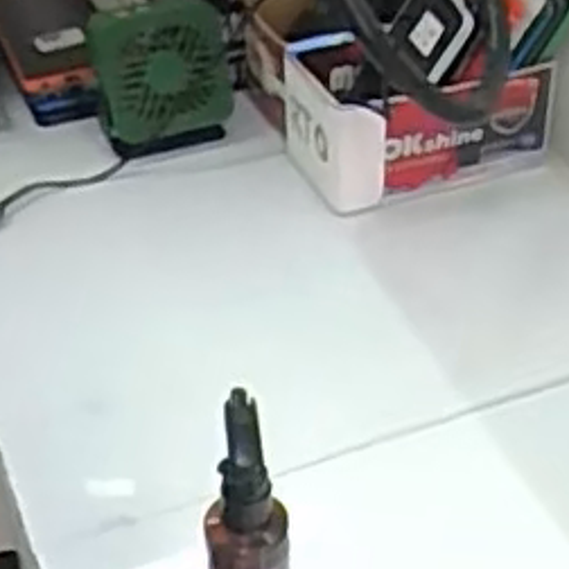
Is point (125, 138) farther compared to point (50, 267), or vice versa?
point (125, 138)

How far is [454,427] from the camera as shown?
2.509 feet

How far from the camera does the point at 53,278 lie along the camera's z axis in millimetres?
889

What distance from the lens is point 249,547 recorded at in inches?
22.60

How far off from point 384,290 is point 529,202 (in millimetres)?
132

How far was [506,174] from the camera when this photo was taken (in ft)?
3.164

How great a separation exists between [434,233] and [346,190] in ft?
0.248

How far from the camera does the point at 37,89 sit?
1012 millimetres

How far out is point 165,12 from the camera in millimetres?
944

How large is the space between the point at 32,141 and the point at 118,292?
19.5 cm

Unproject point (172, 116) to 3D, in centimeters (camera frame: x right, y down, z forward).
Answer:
(-8.5, -12.9, 98.1)

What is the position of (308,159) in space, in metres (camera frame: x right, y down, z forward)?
(0.018, -0.093, 0.940)

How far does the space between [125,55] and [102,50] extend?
0.064ft

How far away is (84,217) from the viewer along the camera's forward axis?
3.070 feet

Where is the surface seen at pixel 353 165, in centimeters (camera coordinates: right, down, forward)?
(4.9, -8.4, 89.7)

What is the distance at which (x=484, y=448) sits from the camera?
0.771 m

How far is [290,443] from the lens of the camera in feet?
2.467

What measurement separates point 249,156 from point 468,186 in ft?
0.566

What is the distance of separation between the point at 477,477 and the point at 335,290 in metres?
0.206
